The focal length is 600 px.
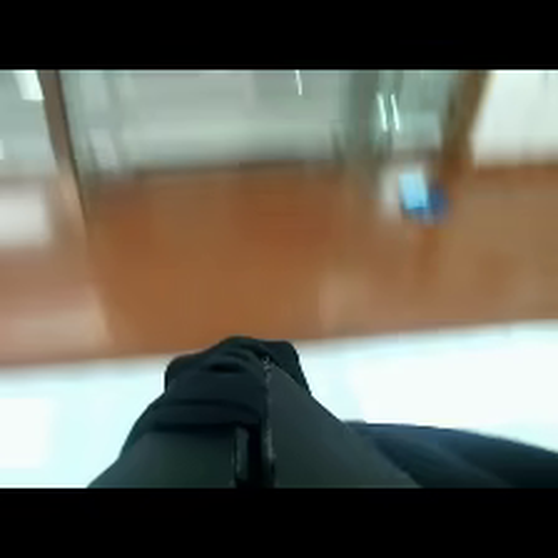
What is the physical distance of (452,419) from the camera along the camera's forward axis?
833 millimetres

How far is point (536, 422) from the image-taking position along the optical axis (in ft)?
2.73

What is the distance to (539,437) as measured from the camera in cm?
81.3

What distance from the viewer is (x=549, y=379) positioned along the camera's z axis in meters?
0.89

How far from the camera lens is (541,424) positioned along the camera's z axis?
830 millimetres

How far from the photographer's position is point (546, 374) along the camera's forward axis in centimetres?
90.1
